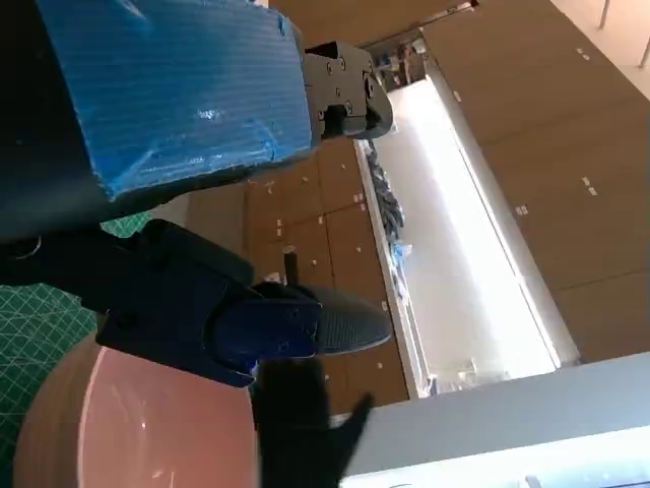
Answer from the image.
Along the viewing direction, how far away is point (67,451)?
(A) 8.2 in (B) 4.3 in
(A)
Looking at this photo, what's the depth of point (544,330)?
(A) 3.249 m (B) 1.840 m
(B)
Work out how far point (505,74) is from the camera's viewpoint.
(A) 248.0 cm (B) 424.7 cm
(A)
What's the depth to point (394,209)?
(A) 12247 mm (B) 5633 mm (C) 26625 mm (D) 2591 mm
(D)
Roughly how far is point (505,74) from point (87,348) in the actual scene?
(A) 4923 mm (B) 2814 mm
(B)
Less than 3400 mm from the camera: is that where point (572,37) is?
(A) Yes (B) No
(A)
